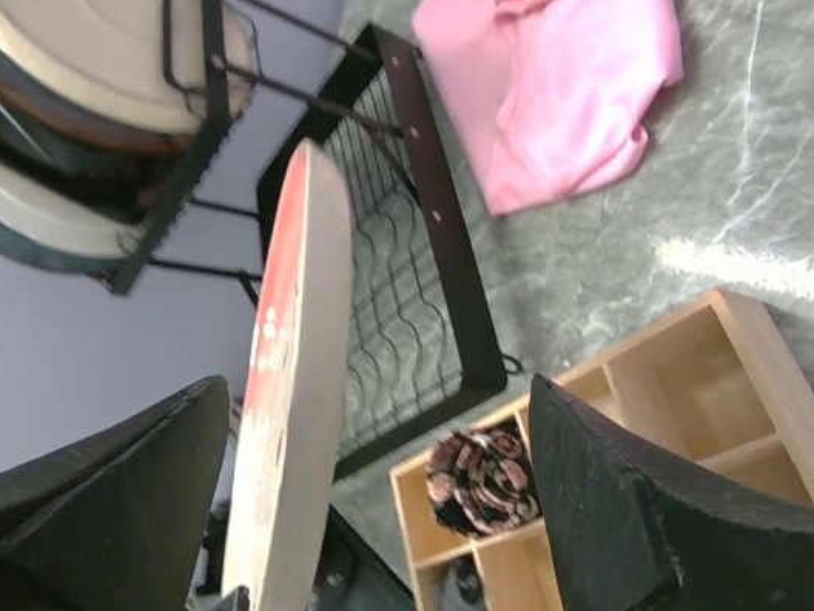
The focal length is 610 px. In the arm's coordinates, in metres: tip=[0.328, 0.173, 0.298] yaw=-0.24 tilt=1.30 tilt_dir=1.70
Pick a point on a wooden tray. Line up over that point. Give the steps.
Wooden tray: pixel (709, 384)
Spot straight below the gripper: (783, 423)
Offset right in the picture ≈ -0.055 m
Offset up in the picture ≈ 0.029 m
Picture right, in the arm's axes = (cos(yaw), sin(yaw)) = (cos(-0.24), sin(-0.24)) = (0.971, -0.238)
Picture up, in the arm's axes = (-sin(yaw), cos(yaw)) = (0.238, 0.971)
Move = offset right * picture right + offset up * picture up = -0.055 * (0.971, -0.238) + 0.029 * (0.238, 0.971) = (-0.047, 0.041) m
Goal = tip + move = (0.328, 0.173) + (-0.047, 0.041) = (0.281, 0.214) m
Distance to move = sqrt((-0.047)^2 + 0.041^2) = 0.062 m
Lined up to begin with (within 0.02 m)? 0.062 >= 0.02, so no
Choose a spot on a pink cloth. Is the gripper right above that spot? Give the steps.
Pink cloth: pixel (551, 42)
Spot straight below the gripper: (783, 423)
Offset right in the picture ≈ -0.131 m
Offset up in the picture ≈ 0.301 m
Picture right, in the arm's axes = (cos(yaw), sin(yaw)) = (cos(-0.24), sin(-0.24)) = (0.971, -0.238)
Picture up, in the arm's axes = (-sin(yaw), cos(yaw)) = (0.238, 0.971)
Move = offset right * picture right + offset up * picture up = -0.131 * (0.971, -0.238) + 0.301 * (0.238, 0.971) = (-0.056, 0.323) m
Goal = tip + move = (0.328, 0.173) + (-0.056, 0.323) = (0.272, 0.496) m
Distance to move = sqrt((-0.056)^2 + 0.323^2) = 0.328 m
Lined up (within 0.02 m)? 0.328 >= 0.02, so no
